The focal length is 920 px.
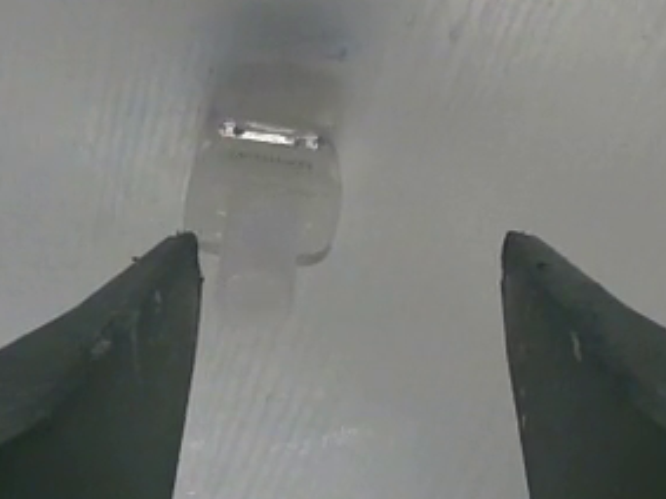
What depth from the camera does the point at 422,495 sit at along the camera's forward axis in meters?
0.297

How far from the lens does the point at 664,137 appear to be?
23.9cm

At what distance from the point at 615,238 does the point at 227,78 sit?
0.115m

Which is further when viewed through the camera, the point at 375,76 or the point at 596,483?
the point at 375,76

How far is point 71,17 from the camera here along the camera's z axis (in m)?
0.216

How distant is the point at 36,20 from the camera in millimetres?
215

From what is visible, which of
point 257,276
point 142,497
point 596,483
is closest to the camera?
point 596,483

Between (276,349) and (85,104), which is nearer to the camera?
(85,104)

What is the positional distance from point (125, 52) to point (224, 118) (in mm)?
29

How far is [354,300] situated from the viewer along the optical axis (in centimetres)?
25.9

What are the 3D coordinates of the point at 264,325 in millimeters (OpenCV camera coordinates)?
(-19, 21, 262)

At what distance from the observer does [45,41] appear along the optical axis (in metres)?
0.218

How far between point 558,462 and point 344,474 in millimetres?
184

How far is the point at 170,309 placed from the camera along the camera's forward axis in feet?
0.432

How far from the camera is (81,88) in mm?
225

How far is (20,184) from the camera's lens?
23.7cm

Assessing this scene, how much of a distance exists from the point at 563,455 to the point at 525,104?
13.9 centimetres

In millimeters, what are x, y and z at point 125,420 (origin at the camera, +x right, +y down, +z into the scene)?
(-23, 19, 108)

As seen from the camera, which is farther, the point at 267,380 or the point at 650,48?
the point at 267,380

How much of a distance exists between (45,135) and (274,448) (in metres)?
0.117

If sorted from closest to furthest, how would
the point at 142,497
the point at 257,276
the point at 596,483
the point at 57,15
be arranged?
1. the point at 596,483
2. the point at 142,497
3. the point at 57,15
4. the point at 257,276

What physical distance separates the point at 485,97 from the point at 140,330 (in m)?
0.143

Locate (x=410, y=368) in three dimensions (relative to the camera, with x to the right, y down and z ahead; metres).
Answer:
(0.023, 0.034, 0.272)
